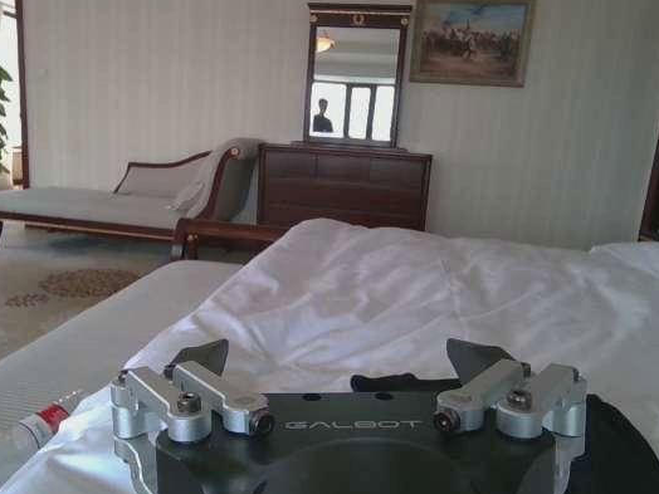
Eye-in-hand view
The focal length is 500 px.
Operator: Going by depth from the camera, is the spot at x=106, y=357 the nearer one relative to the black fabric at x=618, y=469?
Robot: No.
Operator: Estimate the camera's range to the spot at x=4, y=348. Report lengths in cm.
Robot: 199.4 cm.
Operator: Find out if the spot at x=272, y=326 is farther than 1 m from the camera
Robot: No.
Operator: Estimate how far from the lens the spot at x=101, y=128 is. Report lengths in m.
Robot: 3.918 m.
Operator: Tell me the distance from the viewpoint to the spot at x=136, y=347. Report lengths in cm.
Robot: 112.2 cm.
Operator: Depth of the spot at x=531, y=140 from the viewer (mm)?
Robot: 3586 mm.
